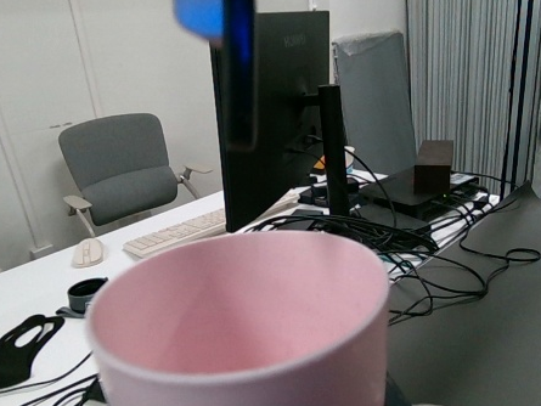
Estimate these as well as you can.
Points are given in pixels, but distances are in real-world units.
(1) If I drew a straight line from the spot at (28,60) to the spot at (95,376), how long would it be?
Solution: About 5.8 ft.
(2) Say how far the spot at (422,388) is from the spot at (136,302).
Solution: Roughly 1.8 ft.
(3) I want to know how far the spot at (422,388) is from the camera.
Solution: Estimated at 1.9 ft.
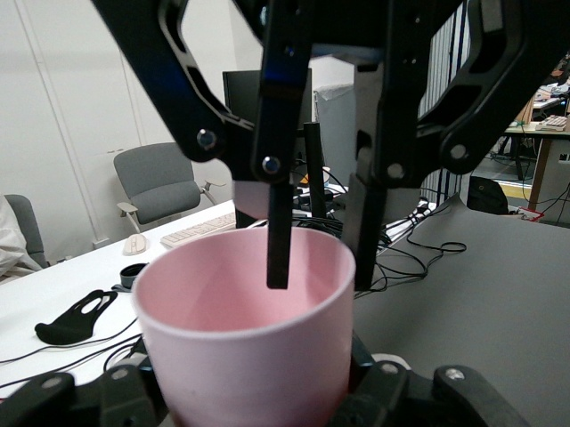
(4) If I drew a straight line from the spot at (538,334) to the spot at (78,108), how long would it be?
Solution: About 7.3 ft.
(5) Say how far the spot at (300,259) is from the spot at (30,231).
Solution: Roughly 5.4 ft.
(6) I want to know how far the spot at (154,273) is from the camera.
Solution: Estimated at 0.4 ft.
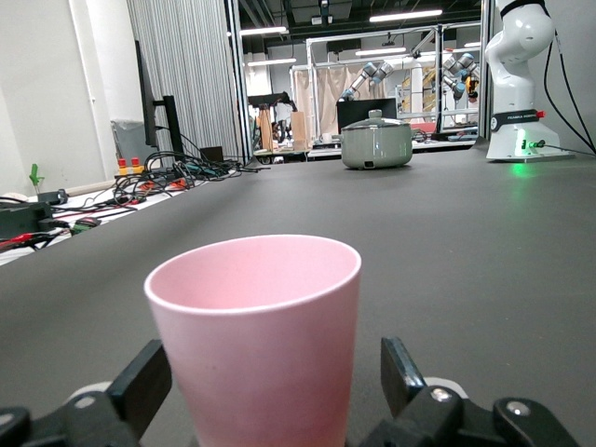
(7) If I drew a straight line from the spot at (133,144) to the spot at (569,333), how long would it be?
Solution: About 9.7 ft.
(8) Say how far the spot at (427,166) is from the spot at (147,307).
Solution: Roughly 3.4 ft.
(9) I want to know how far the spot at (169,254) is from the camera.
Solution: Estimated at 1.4 ft.
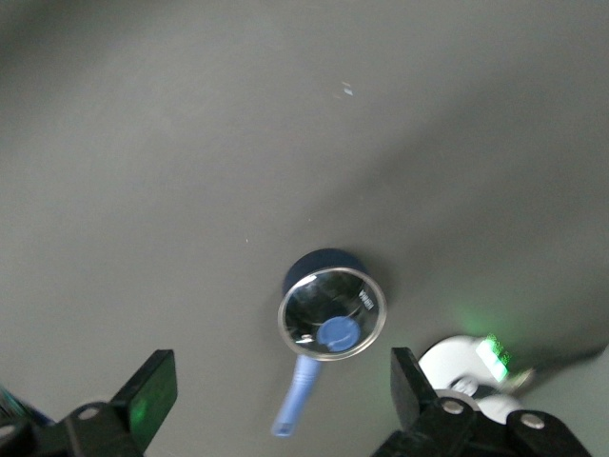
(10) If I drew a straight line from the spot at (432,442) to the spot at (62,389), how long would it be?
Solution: About 2.7 ft.
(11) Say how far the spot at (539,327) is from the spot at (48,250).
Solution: Roughly 3.0 ft.
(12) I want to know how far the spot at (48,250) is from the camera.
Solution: Estimated at 1.9 ft.
